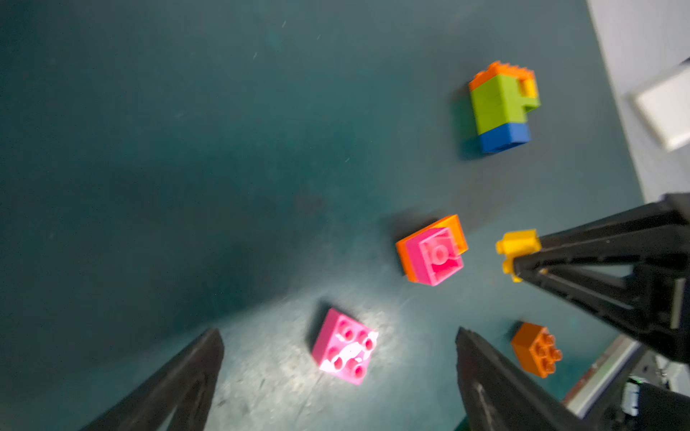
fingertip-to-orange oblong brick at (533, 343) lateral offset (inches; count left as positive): -7.1
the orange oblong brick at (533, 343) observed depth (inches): 8.9
